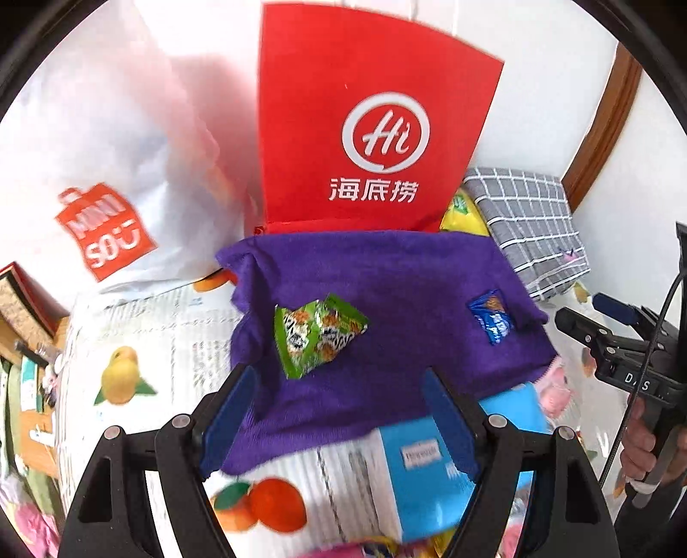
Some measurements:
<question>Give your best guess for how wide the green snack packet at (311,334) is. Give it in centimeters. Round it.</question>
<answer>I'd say 5 cm.</answer>
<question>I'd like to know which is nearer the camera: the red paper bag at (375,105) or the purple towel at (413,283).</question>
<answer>Pretty sure it's the red paper bag.</answer>
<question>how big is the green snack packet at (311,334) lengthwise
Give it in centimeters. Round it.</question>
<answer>It comes to about 8 cm.</answer>
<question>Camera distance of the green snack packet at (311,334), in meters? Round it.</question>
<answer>It's roughly 0.21 m from the lens.</answer>
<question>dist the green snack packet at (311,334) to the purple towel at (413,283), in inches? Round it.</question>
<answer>About 6 in, straight-line.</answer>
